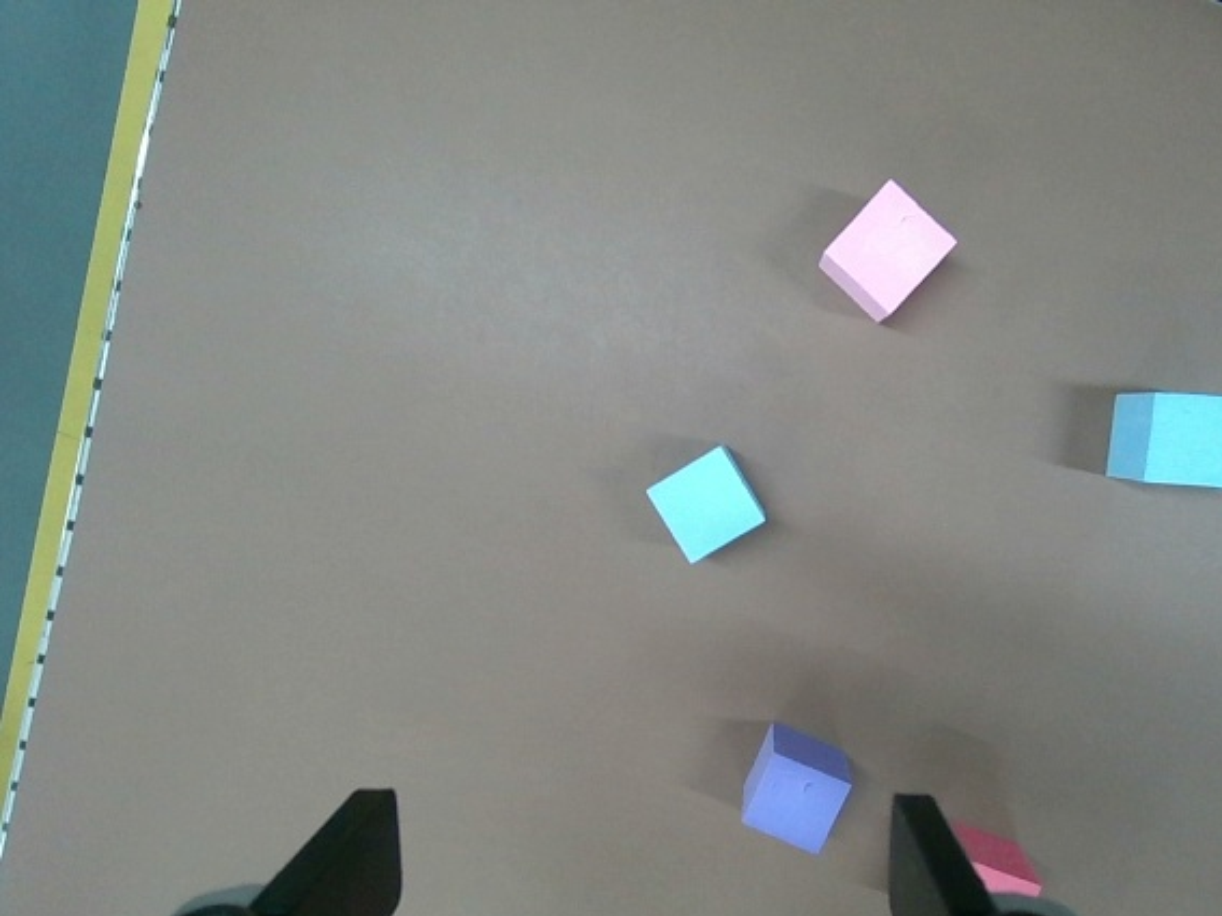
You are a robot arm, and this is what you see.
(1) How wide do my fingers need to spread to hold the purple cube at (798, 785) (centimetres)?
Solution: ~7 cm
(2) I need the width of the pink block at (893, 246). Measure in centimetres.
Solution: ~7 cm
